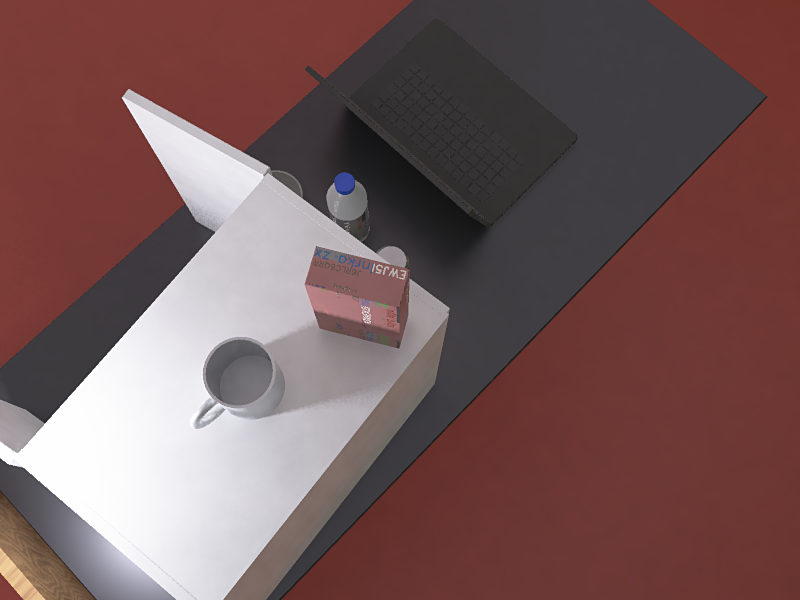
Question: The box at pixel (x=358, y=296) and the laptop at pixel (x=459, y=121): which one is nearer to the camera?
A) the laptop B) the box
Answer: B)

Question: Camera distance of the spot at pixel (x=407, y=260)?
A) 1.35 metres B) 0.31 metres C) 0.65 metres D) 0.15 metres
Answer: A)

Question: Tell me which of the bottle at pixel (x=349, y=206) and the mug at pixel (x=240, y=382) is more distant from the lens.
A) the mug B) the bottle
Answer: B)

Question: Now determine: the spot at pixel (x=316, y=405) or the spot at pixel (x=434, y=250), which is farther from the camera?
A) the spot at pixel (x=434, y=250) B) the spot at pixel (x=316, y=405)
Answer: A)

